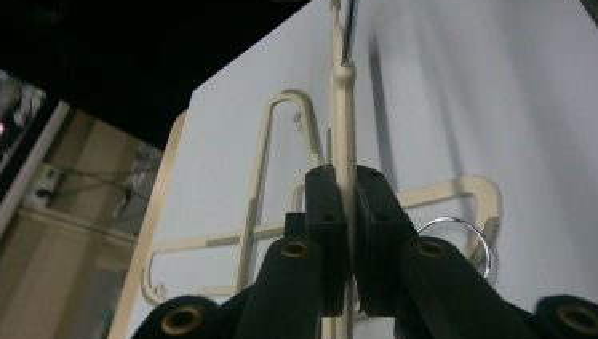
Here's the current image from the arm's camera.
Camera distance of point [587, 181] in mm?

Around 168 mm.

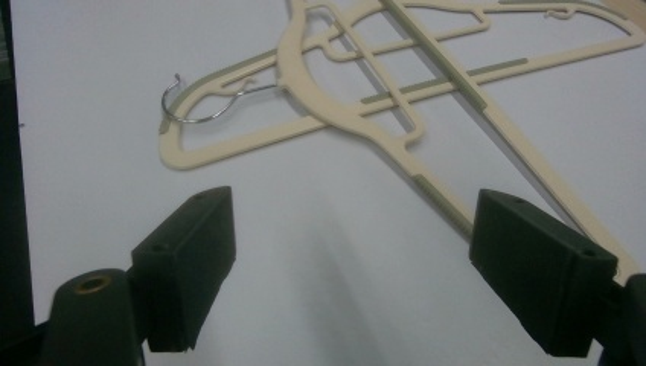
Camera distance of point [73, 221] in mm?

Around 179 mm.

